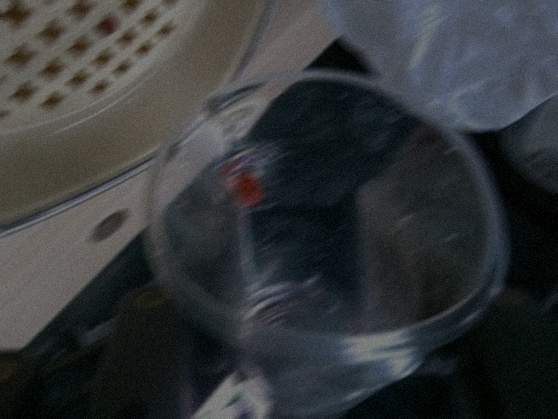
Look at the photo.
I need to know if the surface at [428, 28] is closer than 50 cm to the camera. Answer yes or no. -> Yes.
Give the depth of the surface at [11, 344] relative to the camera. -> About 46.7 cm.
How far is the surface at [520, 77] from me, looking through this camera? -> About 19.8 cm.
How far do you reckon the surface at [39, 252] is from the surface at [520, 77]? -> About 41.7 cm.
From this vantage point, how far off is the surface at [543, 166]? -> About 29.3 cm.
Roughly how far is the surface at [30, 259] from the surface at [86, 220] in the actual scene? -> About 6.3 cm.
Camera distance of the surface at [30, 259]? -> About 36.8 cm.
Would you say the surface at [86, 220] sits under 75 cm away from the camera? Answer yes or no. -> Yes.
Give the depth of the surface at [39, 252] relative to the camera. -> About 36.9 cm.
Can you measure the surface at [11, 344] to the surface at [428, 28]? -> About 56.0 cm.
